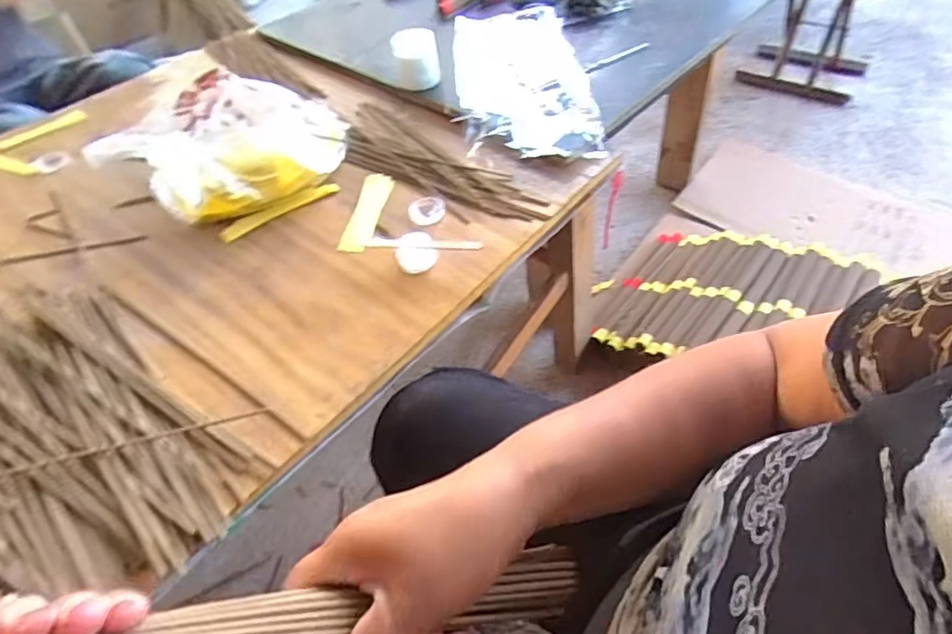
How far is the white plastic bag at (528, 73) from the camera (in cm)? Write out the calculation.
Endpoints: (533, 6), (532, 158)
True size ≈ 21.8 cm
Apparent size = √((533 - 532)² + (158 - 6)²) = 152 px
Focal length ≈ 560 px
Depth = focal length · true size / apparent size = 560 · 21.8 / 152 = 80.3 cm
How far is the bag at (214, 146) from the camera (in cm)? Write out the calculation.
Endpoints: (83, 153), (346, 126)
True size ≈ 32.9 cm
Apparent size = √((346 - 83)² + (153 - 126)²) = 264 px
Depth = focal length · true size / apparent size = 560 · 32.9 / 264 = 69.8 cm
